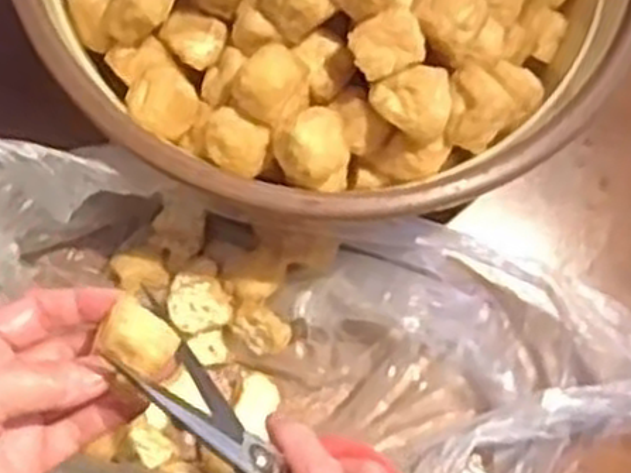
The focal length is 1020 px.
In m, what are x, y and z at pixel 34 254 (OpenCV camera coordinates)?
(-0.162, 0.011, 0.583)

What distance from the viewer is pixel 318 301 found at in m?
0.57

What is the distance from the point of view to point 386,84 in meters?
0.50

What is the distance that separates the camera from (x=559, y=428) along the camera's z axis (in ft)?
1.86

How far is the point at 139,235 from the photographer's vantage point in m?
0.59

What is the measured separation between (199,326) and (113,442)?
7.7 centimetres

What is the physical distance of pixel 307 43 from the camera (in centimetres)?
51.1

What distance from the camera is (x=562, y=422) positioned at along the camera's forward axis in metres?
0.57

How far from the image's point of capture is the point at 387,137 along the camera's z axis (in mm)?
529

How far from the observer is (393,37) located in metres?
0.49

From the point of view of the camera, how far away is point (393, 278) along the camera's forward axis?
0.58 meters

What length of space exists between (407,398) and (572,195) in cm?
16.7

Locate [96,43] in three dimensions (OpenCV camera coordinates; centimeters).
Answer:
(-11.8, -10.4, 53.6)

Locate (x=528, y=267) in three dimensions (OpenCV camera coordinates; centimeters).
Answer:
(11.6, 1.6, 58.0)
